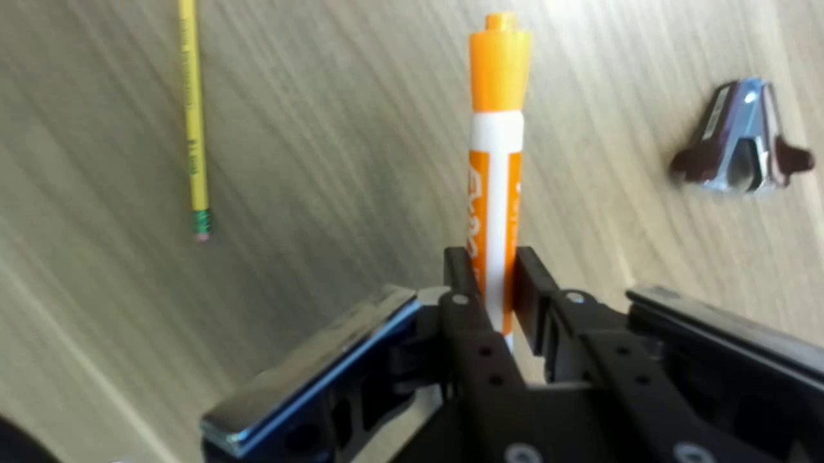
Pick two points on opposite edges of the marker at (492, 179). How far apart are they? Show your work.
Real size ~ 1.6 cm
Opposite edges: (469, 178), (520, 181)
Size in the image = sqrt((520 - 469)**2 + (181 - 178)**2) = 51 px
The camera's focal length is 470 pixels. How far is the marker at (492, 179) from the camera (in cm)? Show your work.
Depth = focal length * real size / size in the image = 470 * 1.6 / 51 = 14.7 cm
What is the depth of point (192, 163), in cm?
27.0
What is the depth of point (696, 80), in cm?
24.4
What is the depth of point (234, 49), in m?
0.252
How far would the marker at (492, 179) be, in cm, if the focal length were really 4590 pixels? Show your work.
Depth = focal length * real size / size in the image = 4590 * 1.6 / 51 = 144.0 cm
